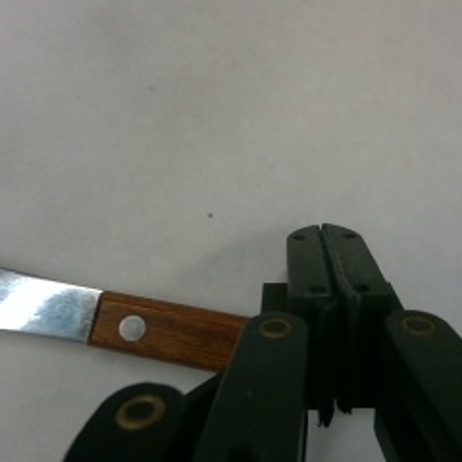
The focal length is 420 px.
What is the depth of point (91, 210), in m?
0.11
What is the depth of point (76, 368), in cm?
10.3
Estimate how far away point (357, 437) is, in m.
0.11
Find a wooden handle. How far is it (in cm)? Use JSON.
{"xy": [189, 337], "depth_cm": 9.5}
